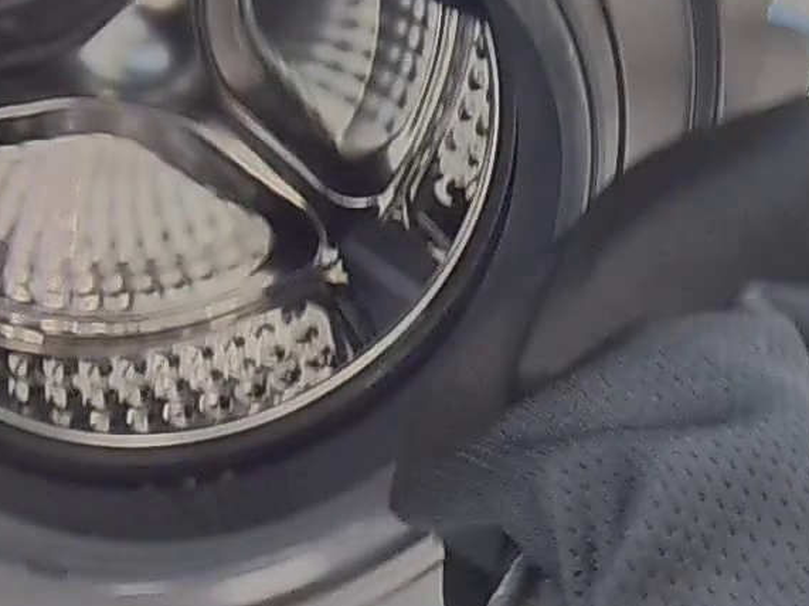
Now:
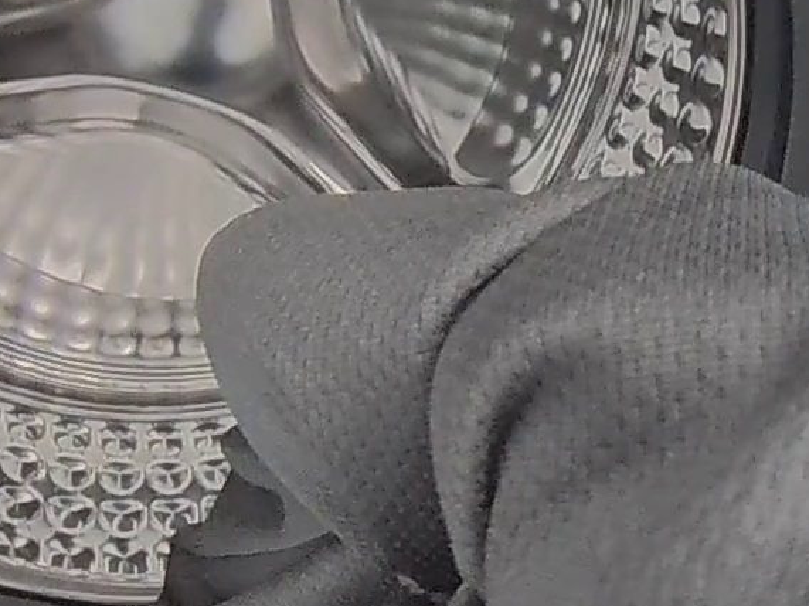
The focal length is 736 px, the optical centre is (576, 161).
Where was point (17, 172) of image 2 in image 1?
[4, 176]
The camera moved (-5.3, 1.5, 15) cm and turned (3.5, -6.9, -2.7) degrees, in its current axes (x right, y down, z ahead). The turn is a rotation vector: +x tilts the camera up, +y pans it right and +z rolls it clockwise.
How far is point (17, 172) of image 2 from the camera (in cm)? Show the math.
Match in image 1: (4, 176)
Lens distortion: too large to triangulate
Estimated depth ≈ 32.5 cm
